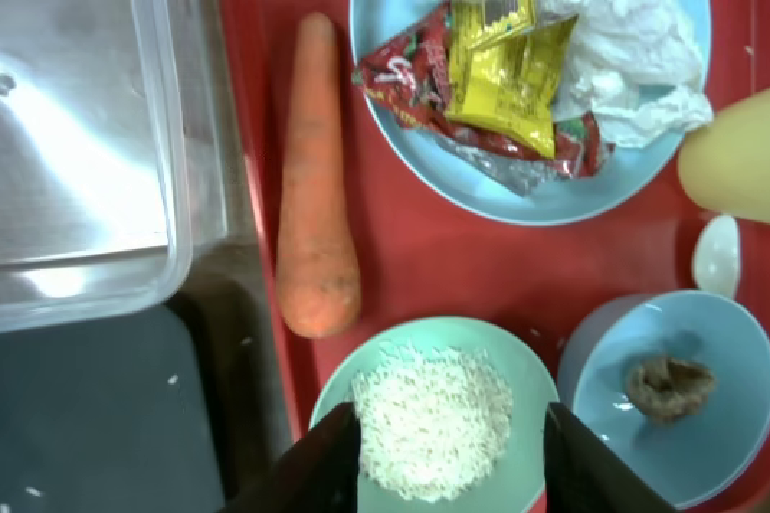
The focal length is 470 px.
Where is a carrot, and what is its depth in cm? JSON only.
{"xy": [318, 288], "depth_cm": 20.4}
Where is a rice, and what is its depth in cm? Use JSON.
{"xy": [433, 402], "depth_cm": 25.0}
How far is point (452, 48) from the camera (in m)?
0.214
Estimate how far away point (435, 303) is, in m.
0.254
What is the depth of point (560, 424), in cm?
8.1
